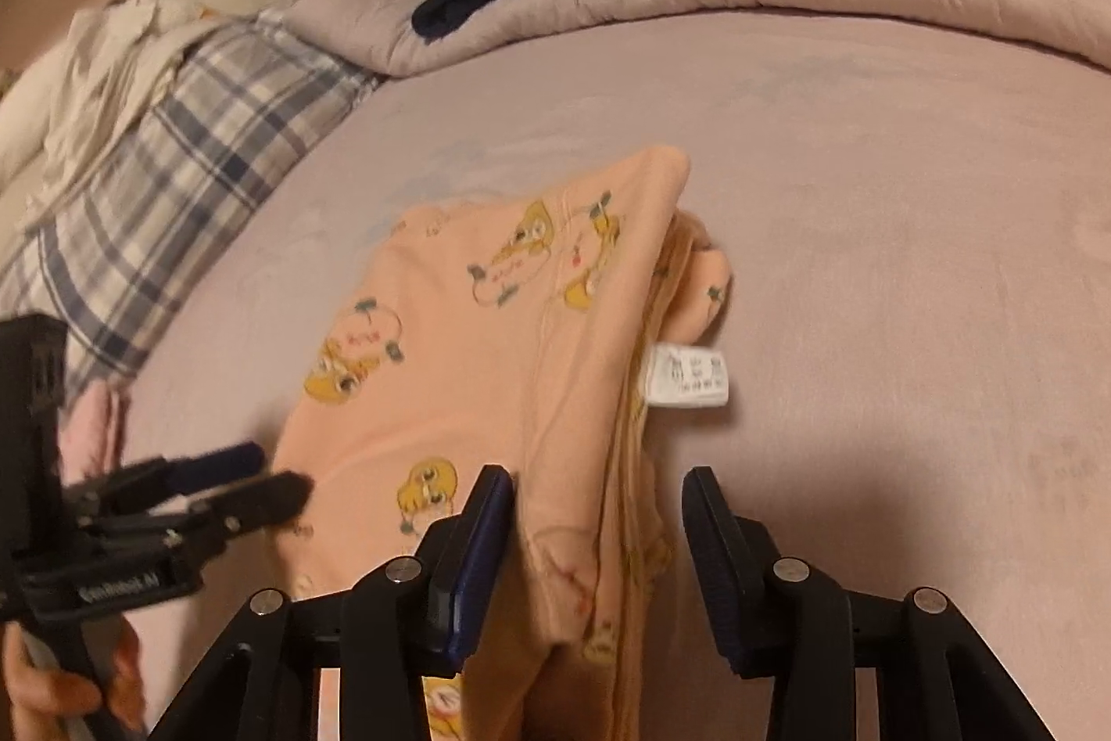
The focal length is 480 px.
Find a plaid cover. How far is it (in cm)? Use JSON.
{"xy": [202, 196], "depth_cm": 42.1}
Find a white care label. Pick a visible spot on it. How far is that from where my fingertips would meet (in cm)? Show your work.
Where the fingertips would meet: pixel (604, 488), depth ≈ 12.9 cm
White care label: pixel (679, 375), depth ≈ 12.6 cm
Forward = object depth - fingertip depth = 12.6 - 12.9 = -0.3 cm
Right of the fingertips ≈ 2.0 cm
Down from the fingertips ≈ -3.1 cm
Straight-line distance = √(forward² + right² + down²) = √((-0.3)² + 2.0² + (-3.1)²) = 3.7 cm
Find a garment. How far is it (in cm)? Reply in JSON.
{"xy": [496, 333], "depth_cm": 15.8}
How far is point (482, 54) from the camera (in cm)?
50.4
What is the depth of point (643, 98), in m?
0.299
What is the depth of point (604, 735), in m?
0.085
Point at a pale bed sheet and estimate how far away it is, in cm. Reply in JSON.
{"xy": [975, 242], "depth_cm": 15.8}
